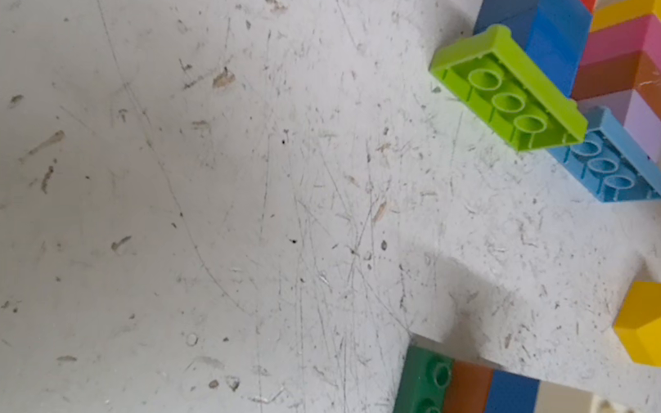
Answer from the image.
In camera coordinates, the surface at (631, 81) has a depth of 26.3 centimetres.
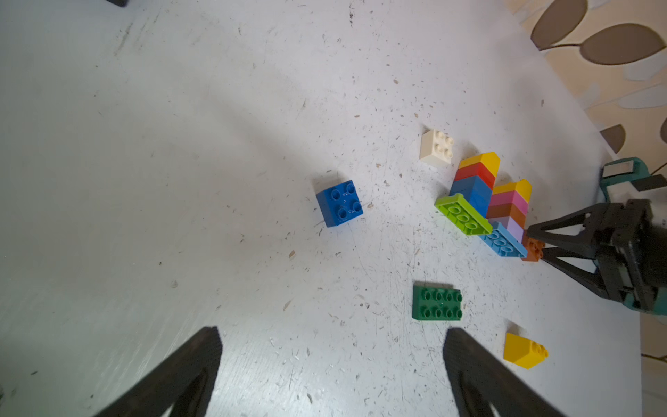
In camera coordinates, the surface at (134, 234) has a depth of 15.7 centimetres.
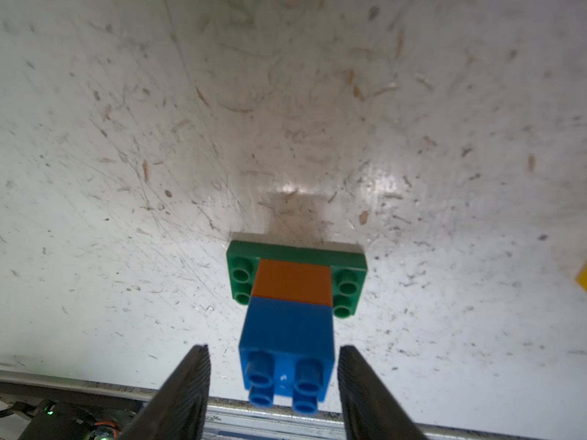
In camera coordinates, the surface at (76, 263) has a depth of 13.7 centimetres.
